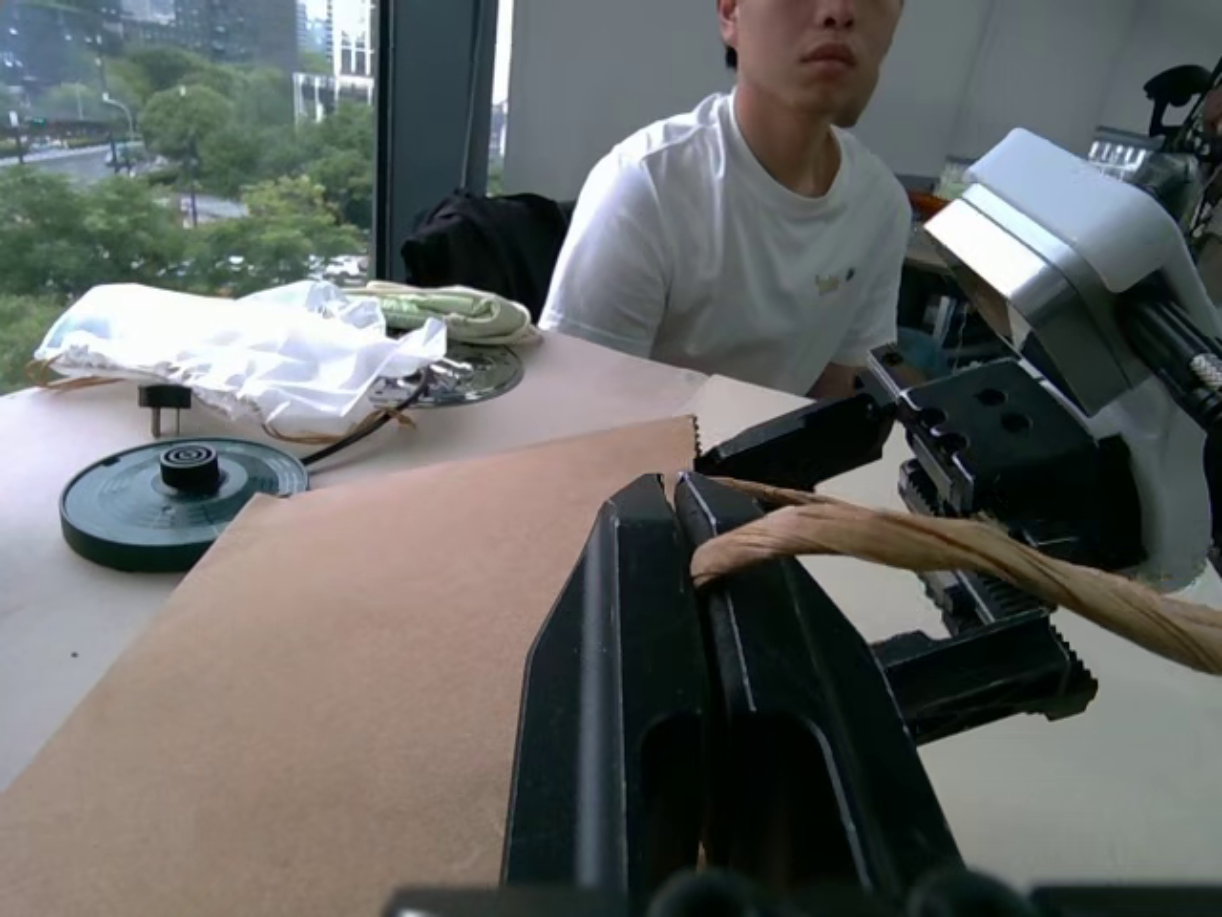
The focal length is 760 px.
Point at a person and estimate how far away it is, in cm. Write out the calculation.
Location: (764, 230)
Opposite edges: (620, 143), (910, 212)
Size in the image = sqrt((910 - 620)**2 + (212 - 143)**2) = 298 px
Physical size ~ 35.1 cm
Depth = focal length * physical size / size in the image = 760 * 35.1 / 298 = 89.5 cm
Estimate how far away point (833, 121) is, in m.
0.784
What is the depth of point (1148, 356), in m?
0.124
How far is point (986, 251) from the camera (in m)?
0.135
